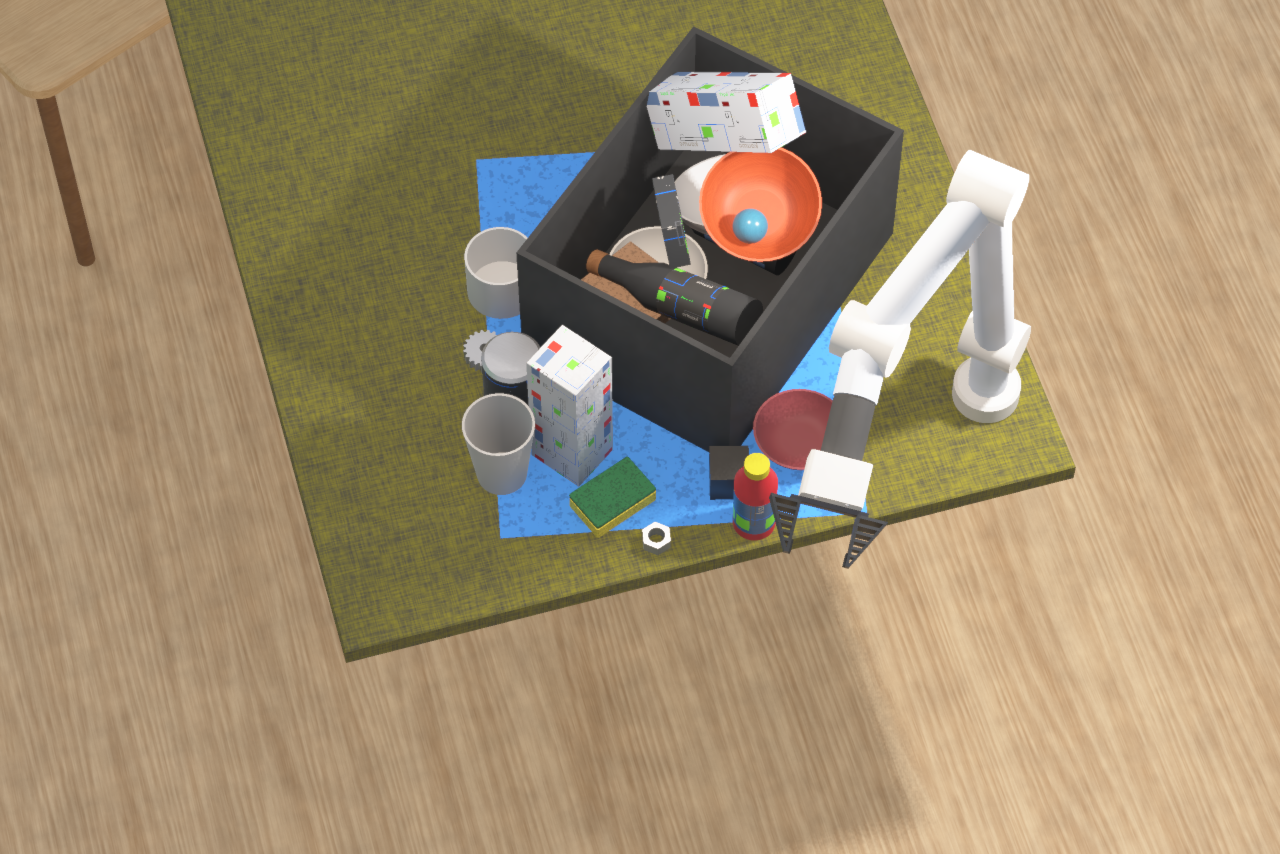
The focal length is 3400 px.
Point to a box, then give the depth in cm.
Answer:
[671,221], 405.0 cm

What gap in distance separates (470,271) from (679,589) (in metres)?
0.944

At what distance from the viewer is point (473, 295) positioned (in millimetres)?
4227

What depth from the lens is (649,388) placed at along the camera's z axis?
410.0 cm

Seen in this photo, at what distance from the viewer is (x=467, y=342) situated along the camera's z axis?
4206 millimetres

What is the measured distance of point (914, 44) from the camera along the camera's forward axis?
18.075 ft

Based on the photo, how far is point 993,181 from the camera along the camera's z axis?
3.614 metres

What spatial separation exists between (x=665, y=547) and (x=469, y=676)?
3.021ft

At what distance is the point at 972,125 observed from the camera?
5.424 meters

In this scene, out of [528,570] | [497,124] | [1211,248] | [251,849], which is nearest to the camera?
[528,570]

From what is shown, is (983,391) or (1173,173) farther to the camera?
(1173,173)

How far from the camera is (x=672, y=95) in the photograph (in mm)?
4125

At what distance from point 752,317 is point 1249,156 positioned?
1.599 meters

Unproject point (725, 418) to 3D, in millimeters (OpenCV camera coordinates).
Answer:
(102, -10, 4051)

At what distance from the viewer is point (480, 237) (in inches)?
166.27

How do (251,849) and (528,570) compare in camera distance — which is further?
(251,849)

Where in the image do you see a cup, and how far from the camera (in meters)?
(499, 441), 4.119 meters

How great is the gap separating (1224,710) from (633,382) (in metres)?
1.234

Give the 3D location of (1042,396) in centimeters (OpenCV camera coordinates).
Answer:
(49.5, -3.8, 418.1)
